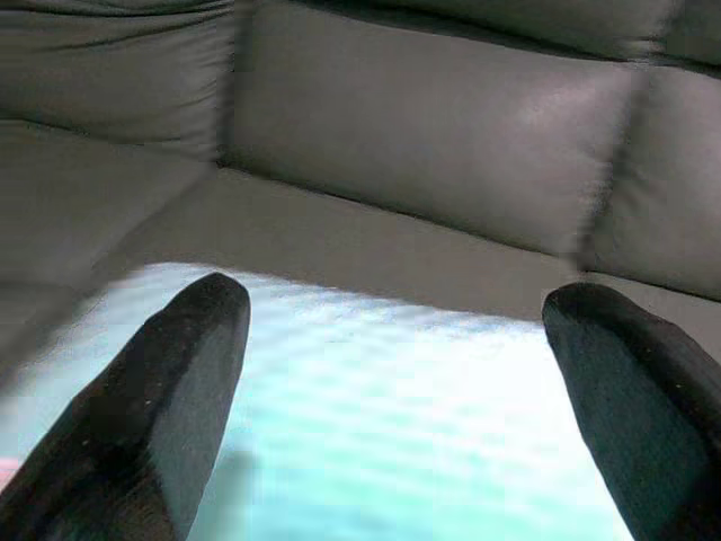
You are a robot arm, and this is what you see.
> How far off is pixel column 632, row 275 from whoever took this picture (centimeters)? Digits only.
63.5
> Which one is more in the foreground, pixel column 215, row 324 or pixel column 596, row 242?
pixel column 215, row 324
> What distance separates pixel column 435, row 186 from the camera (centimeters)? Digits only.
63.6
